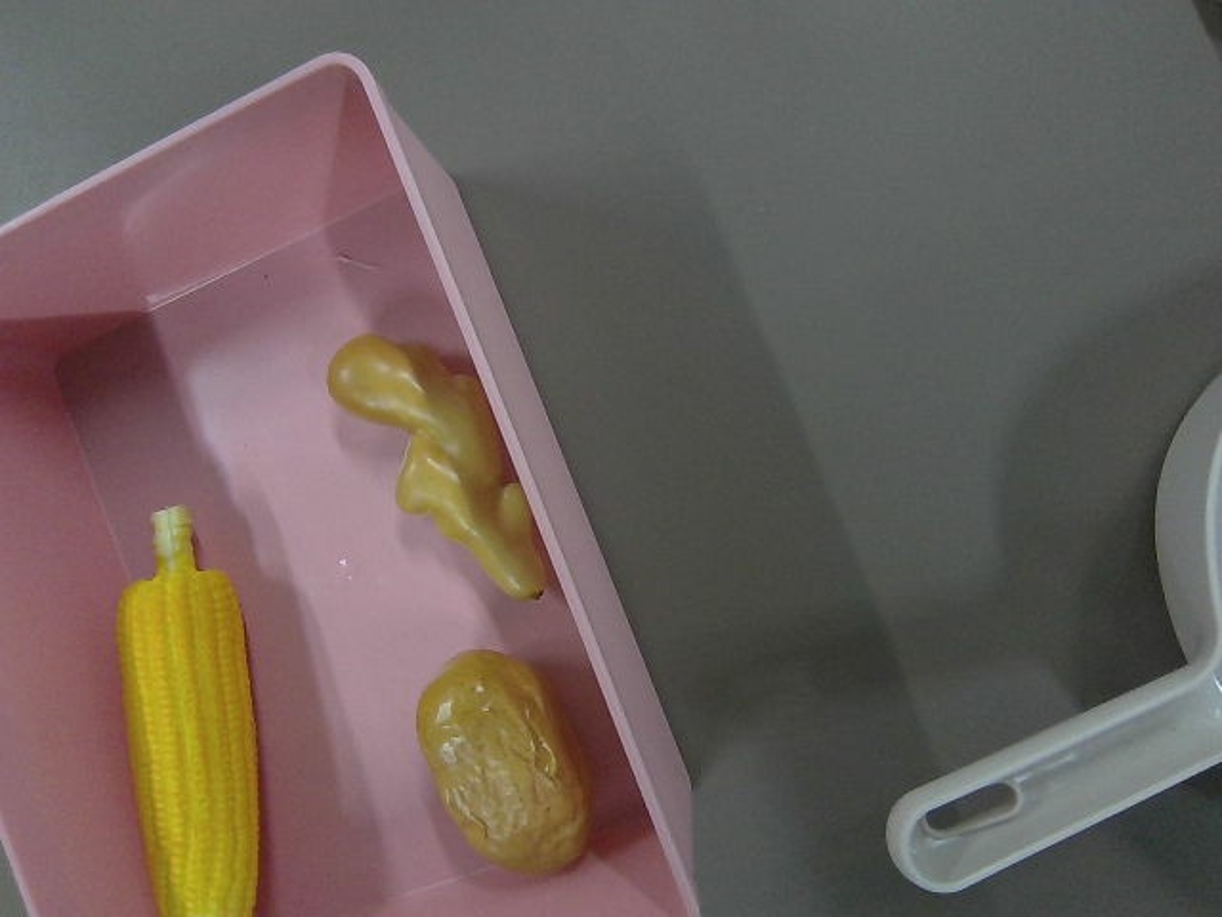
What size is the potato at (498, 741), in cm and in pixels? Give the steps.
True size ≈ 9.3 cm
Edges: (465, 654), (548, 872)
Apparent size = sqrt((548 - 465)^2 + (872 - 654)^2) = 233 px
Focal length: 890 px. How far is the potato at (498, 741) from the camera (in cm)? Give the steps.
Distance from the camera = focal length * true size / apparent size = 890 * 9.3 / 233 = 35.5 cm
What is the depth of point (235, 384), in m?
0.416
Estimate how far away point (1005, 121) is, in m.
0.358
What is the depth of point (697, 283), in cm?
38.0
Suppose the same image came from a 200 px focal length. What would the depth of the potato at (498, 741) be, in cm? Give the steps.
Distance from the camera = focal length * true size / apparent size = 200 * 9.3 / 233 = 8.0 cm
